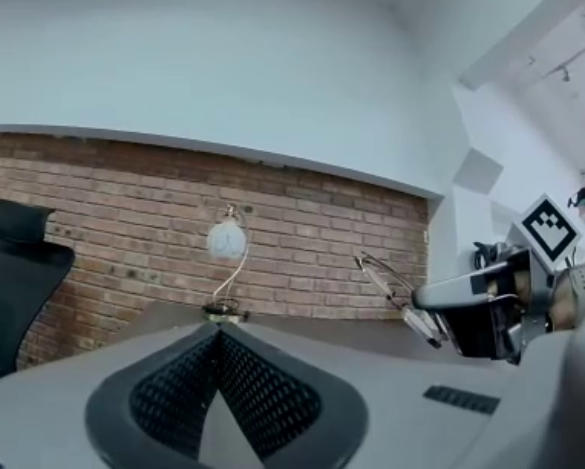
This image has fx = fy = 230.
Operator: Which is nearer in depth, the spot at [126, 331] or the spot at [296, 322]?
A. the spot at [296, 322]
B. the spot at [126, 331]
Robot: B.
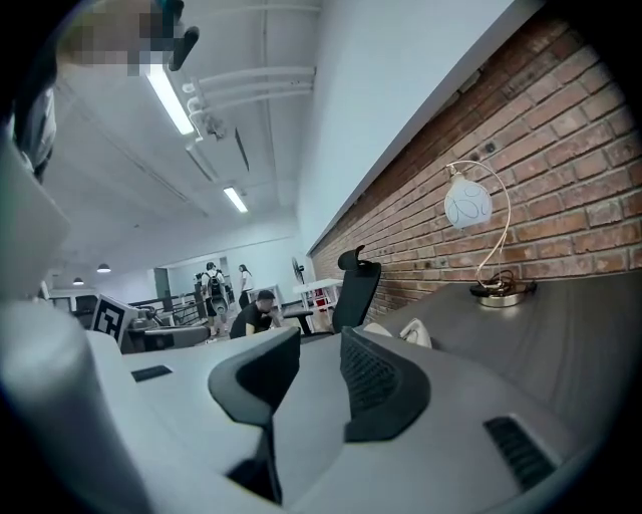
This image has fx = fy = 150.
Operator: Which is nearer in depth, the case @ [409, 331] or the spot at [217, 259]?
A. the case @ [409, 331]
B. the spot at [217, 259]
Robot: A.
